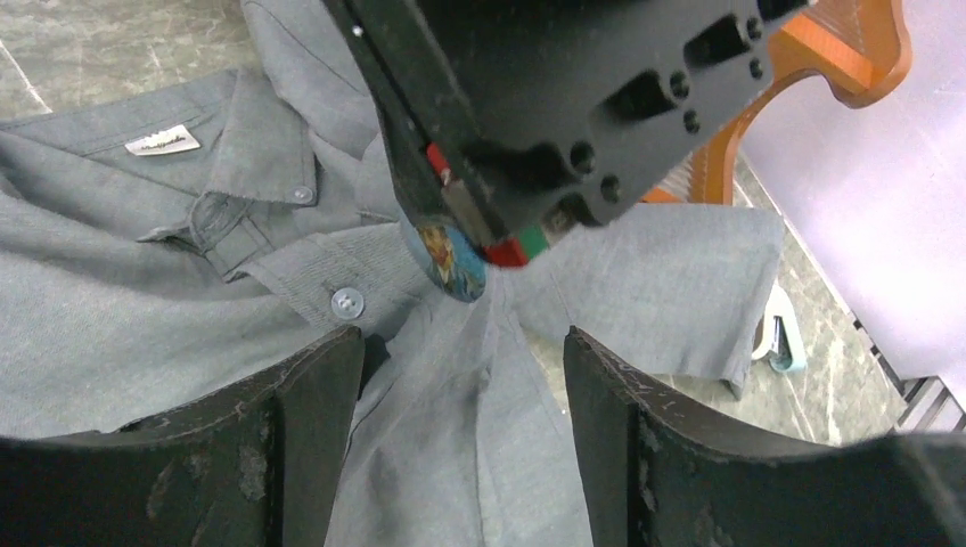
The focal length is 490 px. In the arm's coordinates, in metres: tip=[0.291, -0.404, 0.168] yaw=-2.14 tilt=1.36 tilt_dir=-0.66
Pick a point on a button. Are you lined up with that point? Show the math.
Button: at (346, 299)
Where the gripper would land if lowered straight down: (461, 334)
Error right in the picture ≈ -0.030 m
Error up in the picture ≈ 0.022 m
Picture right, in the arm's axes = (cos(yaw), sin(yaw)) = (cos(-2.14), sin(-2.14)) = (-0.539, -0.842)
Picture up, in the arm's axes = (-sin(yaw), cos(yaw)) = (0.842, -0.539)
Move = error right · picture right + error up · picture up = -0.030 · (-0.539, -0.842) + 0.022 · (0.842, -0.539) = (0.035, 0.013) m
Target = tip + move = (0.291, -0.404) + (0.035, 0.013) = (0.326, -0.391) m
Length of the move = √(0.035² + 0.013²) = 0.037 m
Lined up (within 0.02 m)? 0.037 ≥ 0.02, so no
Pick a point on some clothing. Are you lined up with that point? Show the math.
Clothing: at (182, 255)
Where the gripper would land if lowered straight down: (461, 334)
Error right in the picture ≈ -0.107 m
Error up in the picture ≈ 0.073 m
Picture right, in the arm's axes = (cos(yaw), sin(yaw)) = (cos(-2.14), sin(-2.14)) = (-0.539, -0.842)
Picture up, in the arm's axes = (-sin(yaw), cos(yaw)) = (0.842, -0.539)
Move = error right · picture right + error up · picture up = -0.107 · (-0.539, -0.842) + 0.073 · (0.842, -0.539) = (0.119, 0.051) m
Target = tip + move = (0.291, -0.404) + (0.119, 0.051) = (0.410, -0.353) m
Length of the move = √(0.119² + 0.051²) = 0.129 m
Lined up (within 0.02 m)? 0.129 ≥ 0.02, so no
